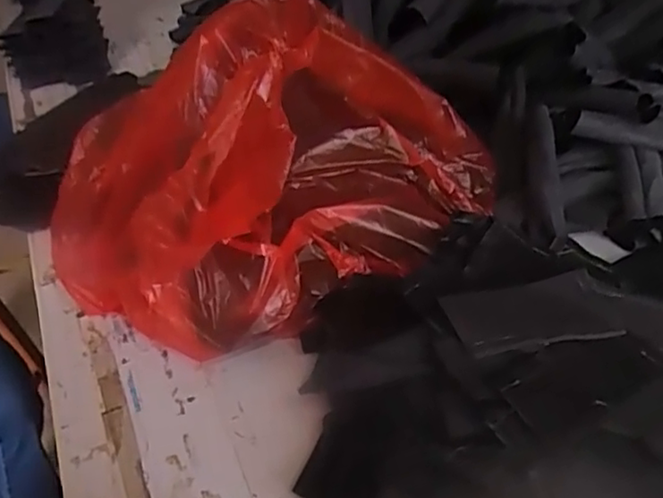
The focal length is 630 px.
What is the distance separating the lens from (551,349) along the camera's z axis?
404mm

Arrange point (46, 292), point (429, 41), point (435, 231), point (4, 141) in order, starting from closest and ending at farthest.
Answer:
point (435, 231) → point (46, 292) → point (429, 41) → point (4, 141)

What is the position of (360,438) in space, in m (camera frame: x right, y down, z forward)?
(0.018, 0.118, 0.394)

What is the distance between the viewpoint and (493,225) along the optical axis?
0.48m

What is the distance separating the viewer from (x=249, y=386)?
0.47 meters

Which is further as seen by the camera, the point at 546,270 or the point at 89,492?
the point at 546,270

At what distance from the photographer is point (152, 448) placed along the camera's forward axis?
1.424ft

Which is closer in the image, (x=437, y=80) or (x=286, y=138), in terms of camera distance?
(x=286, y=138)

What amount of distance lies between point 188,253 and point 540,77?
39.5 centimetres

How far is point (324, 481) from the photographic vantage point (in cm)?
39.0

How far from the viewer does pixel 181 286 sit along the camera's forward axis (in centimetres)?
47.4

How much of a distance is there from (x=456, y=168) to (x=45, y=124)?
556mm

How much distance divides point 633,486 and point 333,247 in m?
0.26

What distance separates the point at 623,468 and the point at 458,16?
0.43m

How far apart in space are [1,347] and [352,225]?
589mm

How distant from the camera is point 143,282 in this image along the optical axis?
45.5 cm

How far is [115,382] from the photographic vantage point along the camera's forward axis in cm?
48.2

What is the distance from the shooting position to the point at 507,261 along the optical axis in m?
0.47

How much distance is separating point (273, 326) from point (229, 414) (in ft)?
0.23

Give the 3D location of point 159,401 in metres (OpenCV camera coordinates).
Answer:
(-0.127, 0.112, 0.465)

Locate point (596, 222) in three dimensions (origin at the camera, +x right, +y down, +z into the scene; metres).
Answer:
(0.242, -0.024, 0.583)

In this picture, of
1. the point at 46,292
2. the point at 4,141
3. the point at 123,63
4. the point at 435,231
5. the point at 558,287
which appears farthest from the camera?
the point at 123,63
